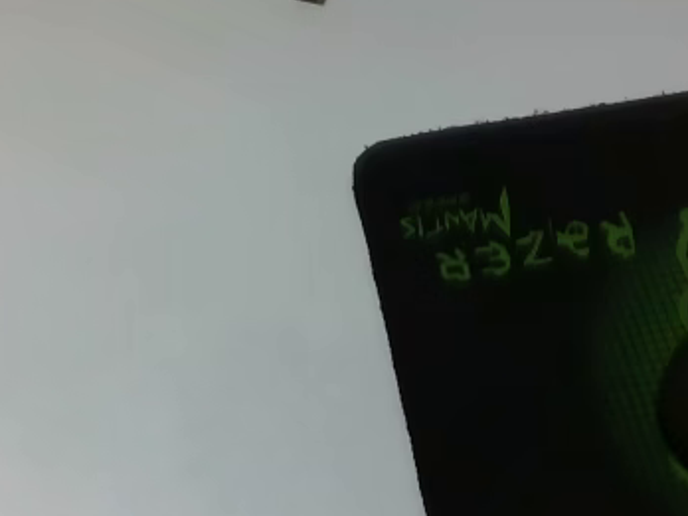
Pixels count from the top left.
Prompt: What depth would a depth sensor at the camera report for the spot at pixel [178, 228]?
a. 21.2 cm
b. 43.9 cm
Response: b

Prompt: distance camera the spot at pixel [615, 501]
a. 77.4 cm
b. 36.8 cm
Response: b

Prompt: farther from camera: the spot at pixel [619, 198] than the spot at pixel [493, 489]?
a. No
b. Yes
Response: b

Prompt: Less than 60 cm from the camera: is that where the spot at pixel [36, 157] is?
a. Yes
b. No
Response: a

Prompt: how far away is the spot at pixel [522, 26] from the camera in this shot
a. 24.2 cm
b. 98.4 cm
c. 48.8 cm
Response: c

